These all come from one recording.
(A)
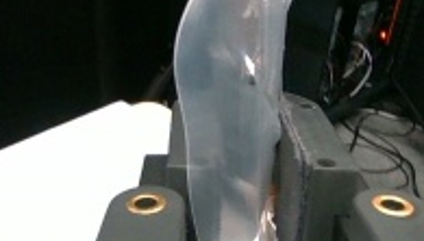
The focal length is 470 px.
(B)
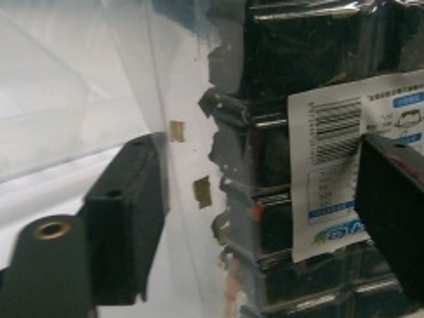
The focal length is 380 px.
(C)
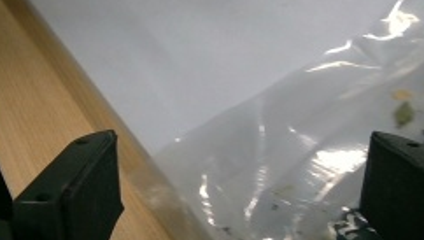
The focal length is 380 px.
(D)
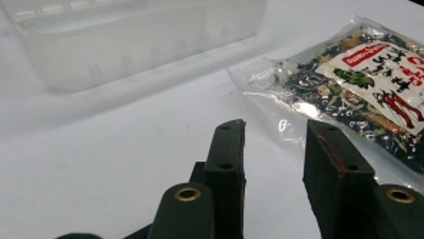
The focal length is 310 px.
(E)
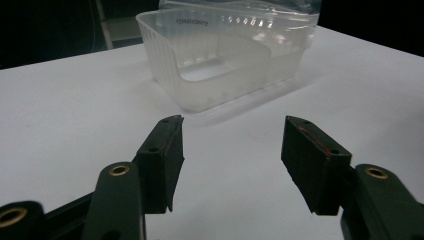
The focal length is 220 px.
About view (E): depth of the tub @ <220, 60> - 39.8 centimetres
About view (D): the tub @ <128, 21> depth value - 22.7 centimetres
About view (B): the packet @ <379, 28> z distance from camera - 8.1 centimetres
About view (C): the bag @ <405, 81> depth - 16.2 centimetres
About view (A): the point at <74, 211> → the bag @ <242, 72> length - 39.5 centimetres
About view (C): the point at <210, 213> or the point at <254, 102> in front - the point at <210, 213>
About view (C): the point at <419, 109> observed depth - 15.3 centimetres
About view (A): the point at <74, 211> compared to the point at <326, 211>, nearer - the point at <326, 211>
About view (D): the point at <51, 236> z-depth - 16.2 centimetres
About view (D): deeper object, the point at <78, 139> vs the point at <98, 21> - the point at <98, 21>
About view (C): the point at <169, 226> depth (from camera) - 12.7 centimetres
